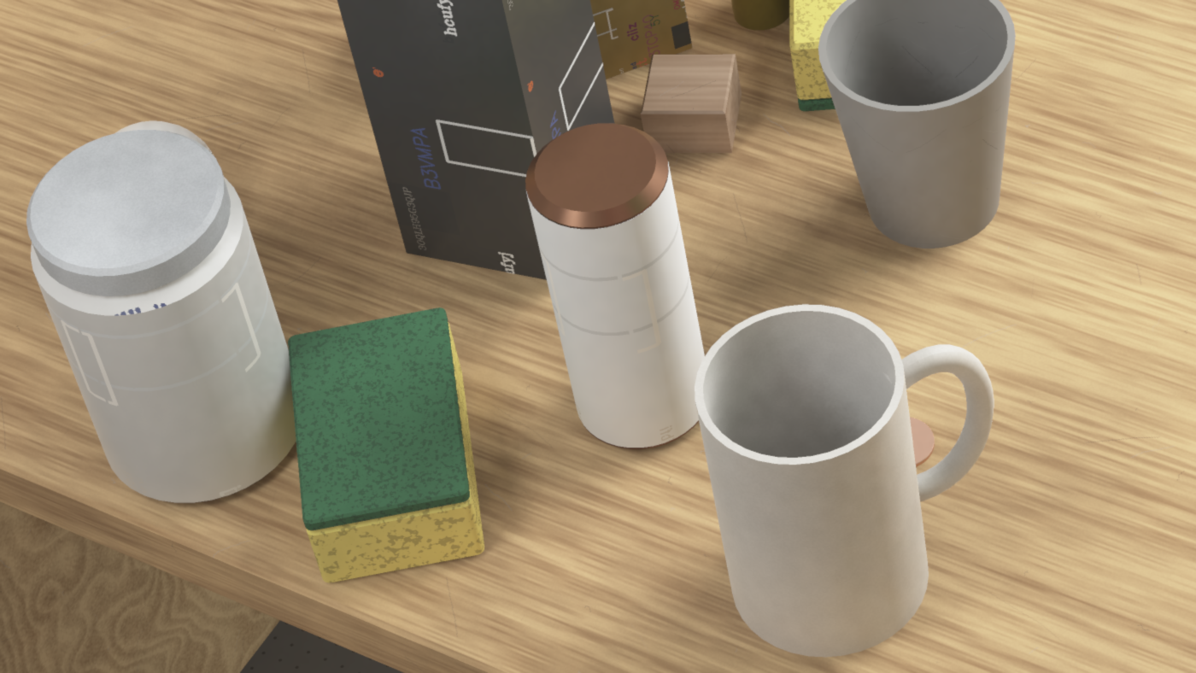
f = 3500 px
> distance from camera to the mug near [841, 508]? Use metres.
Estimated at 1.2 m.
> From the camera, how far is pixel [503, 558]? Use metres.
Estimated at 1.3 m.
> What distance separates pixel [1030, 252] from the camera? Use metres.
The depth is 1.4 m.
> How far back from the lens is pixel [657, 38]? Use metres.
It's 1.5 m away.
